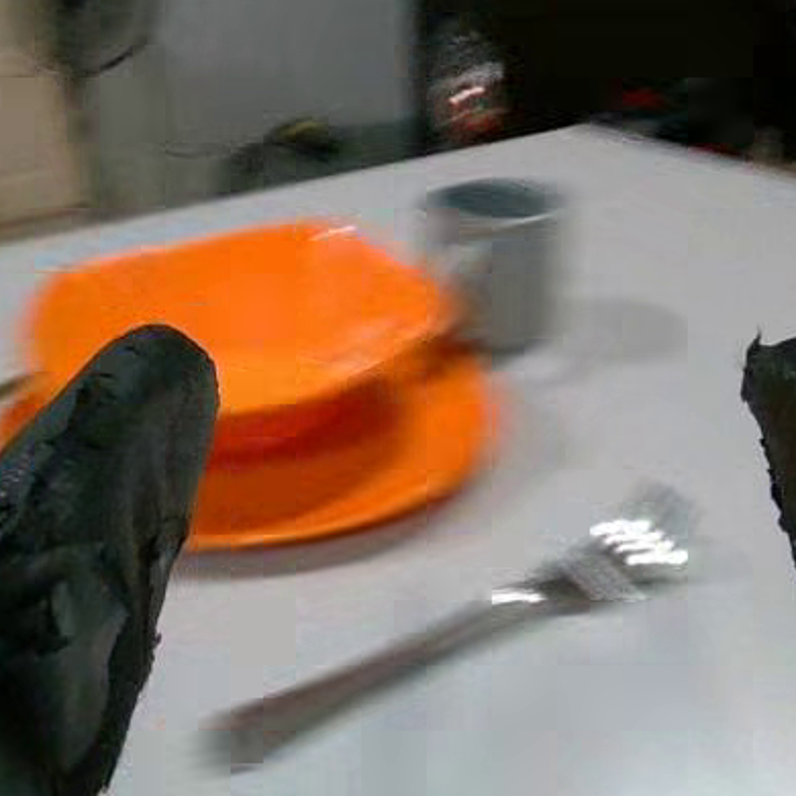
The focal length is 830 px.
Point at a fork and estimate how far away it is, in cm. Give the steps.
Position in the image: (468, 621)
Endpoints: (212, 749), (691, 521)
Apparent size = √((691 - 212)² + (749 - 521)²) = 530 px
Physical size ≈ 20.7 cm
Depth = focal length × physical size / apparent size = 830 × 20.7 / 530 = 32.4 cm
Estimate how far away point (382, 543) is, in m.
0.355
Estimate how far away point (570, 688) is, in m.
0.287
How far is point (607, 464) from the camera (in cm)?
39.5
